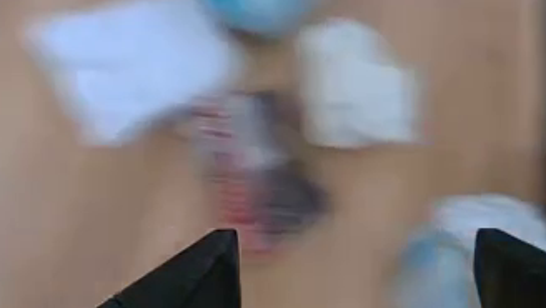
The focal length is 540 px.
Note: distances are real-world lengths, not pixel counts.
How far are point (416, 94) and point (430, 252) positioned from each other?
9.8 centimetres

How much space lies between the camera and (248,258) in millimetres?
248

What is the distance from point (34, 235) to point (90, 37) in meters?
0.10

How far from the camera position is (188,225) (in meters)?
0.25

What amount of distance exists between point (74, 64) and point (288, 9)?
0.362 feet

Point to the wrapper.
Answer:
[258,172]

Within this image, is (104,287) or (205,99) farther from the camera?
(205,99)

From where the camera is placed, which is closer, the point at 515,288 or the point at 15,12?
the point at 515,288

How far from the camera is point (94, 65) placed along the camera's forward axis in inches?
10.78

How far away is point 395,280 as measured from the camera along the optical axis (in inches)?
9.90

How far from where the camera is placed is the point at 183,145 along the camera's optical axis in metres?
0.27

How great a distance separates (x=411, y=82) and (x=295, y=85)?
0.07 m

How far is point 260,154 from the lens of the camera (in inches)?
10.14

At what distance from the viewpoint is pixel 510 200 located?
26.0cm

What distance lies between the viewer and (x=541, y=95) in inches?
11.93

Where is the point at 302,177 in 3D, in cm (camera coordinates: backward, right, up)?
(-25.8, 1.4, -1.1)

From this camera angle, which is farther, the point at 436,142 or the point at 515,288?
the point at 436,142

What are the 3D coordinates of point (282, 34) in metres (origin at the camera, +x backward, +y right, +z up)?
(-0.296, 0.006, 0.065)
